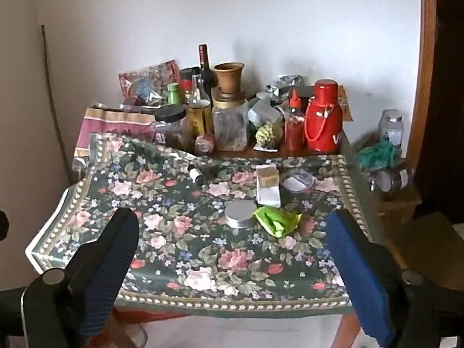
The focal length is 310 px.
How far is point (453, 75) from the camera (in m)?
1.62
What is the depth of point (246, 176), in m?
0.78
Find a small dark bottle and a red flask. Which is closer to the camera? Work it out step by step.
Small dark bottle: pixel (203, 71), depth: about 93.7 cm
Red flask: pixel (324, 114), depth: about 76.7 cm
Compare the depths: 76.7 < 93.7
Answer: red flask
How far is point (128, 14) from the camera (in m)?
1.06
